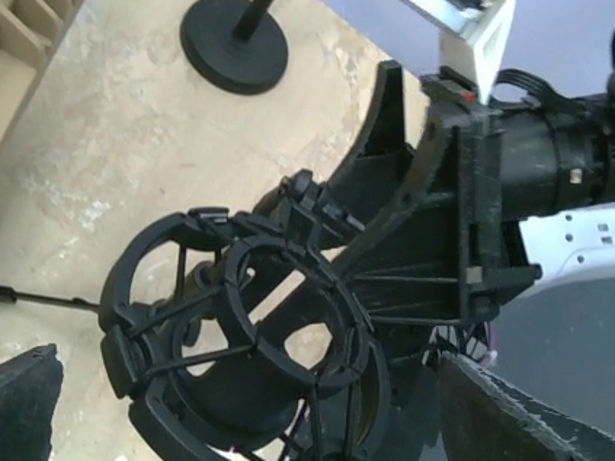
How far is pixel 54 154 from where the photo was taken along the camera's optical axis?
0.494m

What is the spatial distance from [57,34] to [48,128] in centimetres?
20.0

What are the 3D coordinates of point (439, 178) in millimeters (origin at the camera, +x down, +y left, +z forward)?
(-22, -55, 265)

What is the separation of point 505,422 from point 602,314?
0.697 metres

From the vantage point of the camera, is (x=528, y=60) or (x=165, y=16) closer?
(x=165, y=16)

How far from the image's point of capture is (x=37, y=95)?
50.6cm

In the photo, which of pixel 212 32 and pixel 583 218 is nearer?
pixel 583 218

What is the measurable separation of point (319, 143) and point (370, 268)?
0.358 metres

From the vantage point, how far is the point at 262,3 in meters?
0.569

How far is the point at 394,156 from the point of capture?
34.7 centimetres

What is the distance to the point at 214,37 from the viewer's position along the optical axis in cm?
59.8

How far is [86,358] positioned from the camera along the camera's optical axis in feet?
1.466

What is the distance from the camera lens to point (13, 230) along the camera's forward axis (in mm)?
457

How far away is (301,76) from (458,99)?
406 mm

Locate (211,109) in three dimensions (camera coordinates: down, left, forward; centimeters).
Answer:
(-11.2, 9.0, 58.4)

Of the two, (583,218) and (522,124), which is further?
(583,218)

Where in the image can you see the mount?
(157,345)

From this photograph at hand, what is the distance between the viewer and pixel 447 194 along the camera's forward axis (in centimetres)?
26.7
